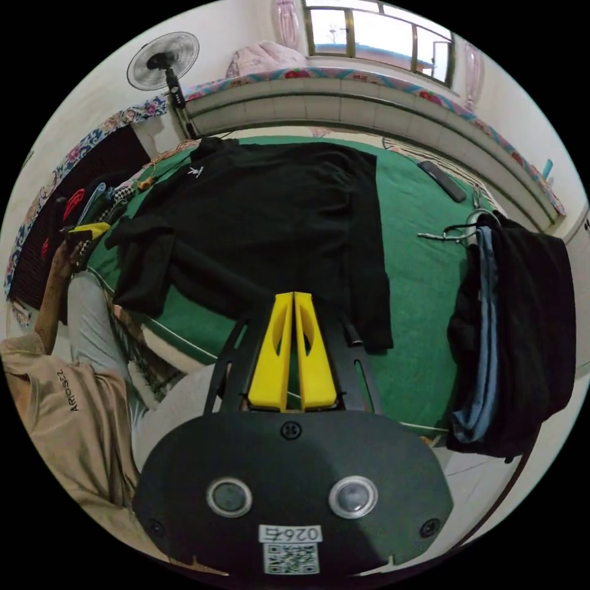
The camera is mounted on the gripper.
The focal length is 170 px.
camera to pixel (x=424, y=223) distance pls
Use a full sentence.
Relative to the camera, pixel (x=424, y=223) sits at a depth of 38 cm.
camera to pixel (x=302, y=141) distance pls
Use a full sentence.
Relative to the camera, pixel (x=302, y=141) sits at a depth of 56 cm.
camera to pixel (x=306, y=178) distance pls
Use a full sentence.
Relative to the camera, pixel (x=306, y=178) sits at a depth of 44 cm.
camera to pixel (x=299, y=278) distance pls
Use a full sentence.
Relative to the camera, pixel (x=299, y=278) sits at a depth of 33 cm.
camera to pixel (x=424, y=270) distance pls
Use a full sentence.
Relative to the camera, pixel (x=424, y=270) sits at a depth of 33 cm.
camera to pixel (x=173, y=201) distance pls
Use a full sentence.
Relative to the camera, pixel (x=173, y=201) sits at a depth of 49 cm.
